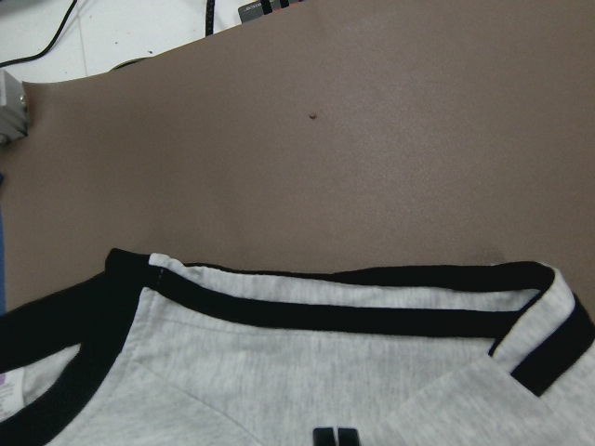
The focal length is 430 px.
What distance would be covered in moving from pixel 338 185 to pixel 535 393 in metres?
0.12

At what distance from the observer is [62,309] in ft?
0.69

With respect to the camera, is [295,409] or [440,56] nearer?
[295,409]

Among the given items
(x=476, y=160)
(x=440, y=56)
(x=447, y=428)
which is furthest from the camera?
(x=440, y=56)

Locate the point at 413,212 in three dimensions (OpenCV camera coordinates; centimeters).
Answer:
(5.5, -0.4, 20.6)

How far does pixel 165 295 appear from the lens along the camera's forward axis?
0.664ft

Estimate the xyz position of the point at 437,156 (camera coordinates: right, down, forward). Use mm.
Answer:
(69, -32, 214)

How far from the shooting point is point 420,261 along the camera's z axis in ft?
0.65

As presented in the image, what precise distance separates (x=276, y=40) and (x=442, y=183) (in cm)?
12.9

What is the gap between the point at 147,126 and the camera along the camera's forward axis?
0.24 meters

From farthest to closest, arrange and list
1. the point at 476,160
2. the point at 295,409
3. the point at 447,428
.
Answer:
the point at 476,160 → the point at 295,409 → the point at 447,428

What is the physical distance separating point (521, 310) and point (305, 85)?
0.514ft

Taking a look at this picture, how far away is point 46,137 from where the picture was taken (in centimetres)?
25.2

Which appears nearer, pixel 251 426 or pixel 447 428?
pixel 447 428

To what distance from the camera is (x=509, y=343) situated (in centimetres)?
15.7

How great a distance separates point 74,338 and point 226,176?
0.11 metres

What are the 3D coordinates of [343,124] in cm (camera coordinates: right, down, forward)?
(2.4, -5.1, 22.8)

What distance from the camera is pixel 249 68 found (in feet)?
0.82

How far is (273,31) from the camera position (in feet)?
0.84

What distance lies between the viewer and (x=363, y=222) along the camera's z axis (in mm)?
208

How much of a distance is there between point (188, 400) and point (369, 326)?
0.281ft

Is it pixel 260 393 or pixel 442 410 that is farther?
pixel 260 393

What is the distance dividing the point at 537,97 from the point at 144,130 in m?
0.21
